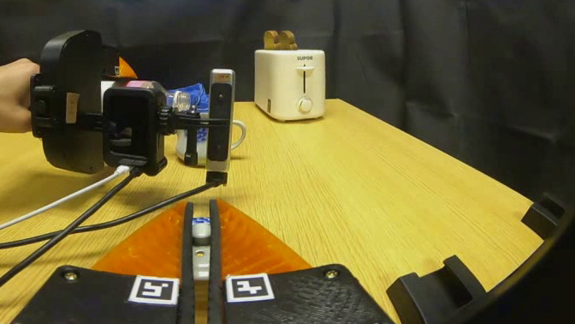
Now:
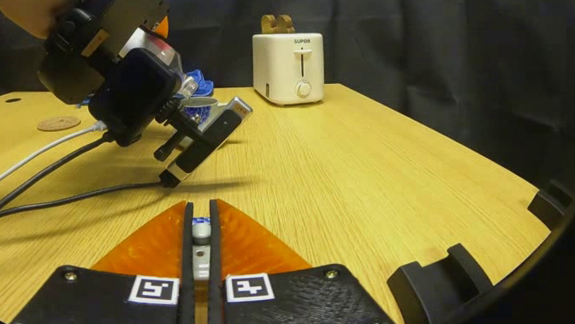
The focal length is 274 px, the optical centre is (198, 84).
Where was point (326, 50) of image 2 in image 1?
[328, 66]
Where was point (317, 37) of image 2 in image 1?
[319, 54]
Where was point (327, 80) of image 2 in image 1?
[328, 96]
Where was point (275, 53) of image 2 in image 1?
[278, 70]
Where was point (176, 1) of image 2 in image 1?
[179, 14]
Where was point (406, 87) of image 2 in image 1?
[406, 102]
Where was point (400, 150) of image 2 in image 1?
[399, 167]
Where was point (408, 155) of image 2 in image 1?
[407, 172]
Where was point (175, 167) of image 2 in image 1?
moved
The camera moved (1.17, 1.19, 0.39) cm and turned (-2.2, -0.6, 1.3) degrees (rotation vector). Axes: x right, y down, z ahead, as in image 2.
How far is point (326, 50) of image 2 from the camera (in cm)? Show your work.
Same point in image 1: (328, 66)
Lens distortion: too large to triangulate
Depth by eye ≈ 74.3 cm
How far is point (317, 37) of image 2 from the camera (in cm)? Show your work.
Same point in image 1: (319, 54)
Lens distortion: too large to triangulate
Depth by eye ≈ 51.0 cm
